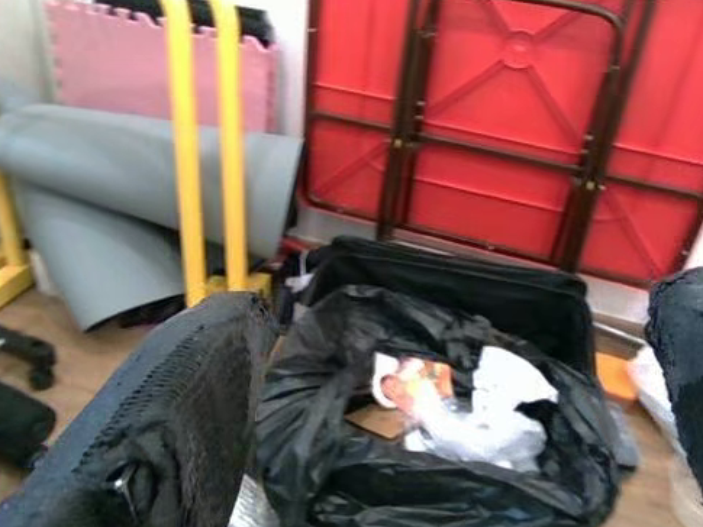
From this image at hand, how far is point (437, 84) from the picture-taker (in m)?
1.183

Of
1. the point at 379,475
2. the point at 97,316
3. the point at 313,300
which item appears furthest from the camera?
the point at 97,316

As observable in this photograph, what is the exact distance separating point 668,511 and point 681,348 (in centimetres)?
111.1

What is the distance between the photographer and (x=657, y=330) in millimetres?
91

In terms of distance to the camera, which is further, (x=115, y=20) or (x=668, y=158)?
(x=115, y=20)

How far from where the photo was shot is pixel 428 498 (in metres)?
0.808

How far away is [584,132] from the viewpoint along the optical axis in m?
1.125

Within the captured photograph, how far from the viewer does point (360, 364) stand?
3.094 ft

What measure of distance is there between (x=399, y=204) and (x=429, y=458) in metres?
0.633

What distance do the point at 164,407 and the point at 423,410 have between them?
2.886 ft

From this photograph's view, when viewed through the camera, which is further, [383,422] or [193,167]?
[193,167]

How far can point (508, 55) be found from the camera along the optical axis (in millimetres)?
1112

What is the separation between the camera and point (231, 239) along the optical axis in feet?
3.998

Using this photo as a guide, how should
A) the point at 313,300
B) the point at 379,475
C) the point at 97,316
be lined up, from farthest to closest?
the point at 97,316 > the point at 313,300 > the point at 379,475

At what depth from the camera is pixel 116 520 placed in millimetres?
63

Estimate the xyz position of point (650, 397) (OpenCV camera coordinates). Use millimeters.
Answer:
(594, 268, 1139)

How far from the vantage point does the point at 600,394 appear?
863mm

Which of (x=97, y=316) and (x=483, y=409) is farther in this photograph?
(x=97, y=316)

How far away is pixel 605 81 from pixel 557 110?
105mm

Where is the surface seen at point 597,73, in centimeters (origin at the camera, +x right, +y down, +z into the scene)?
(46.1, -35.6, 106.9)

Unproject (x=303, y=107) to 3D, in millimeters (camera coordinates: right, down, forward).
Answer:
(-103, -339, 1300)

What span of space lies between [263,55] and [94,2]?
471 mm

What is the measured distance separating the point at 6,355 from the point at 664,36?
135.4cm
